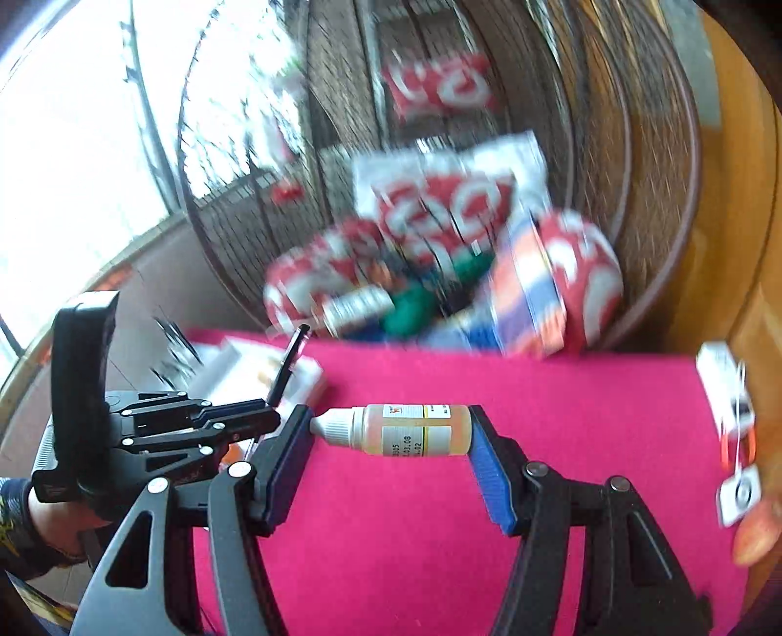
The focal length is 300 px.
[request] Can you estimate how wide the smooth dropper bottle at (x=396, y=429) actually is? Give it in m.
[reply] 0.019 m
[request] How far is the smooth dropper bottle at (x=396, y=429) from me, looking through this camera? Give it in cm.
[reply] 10.2 cm
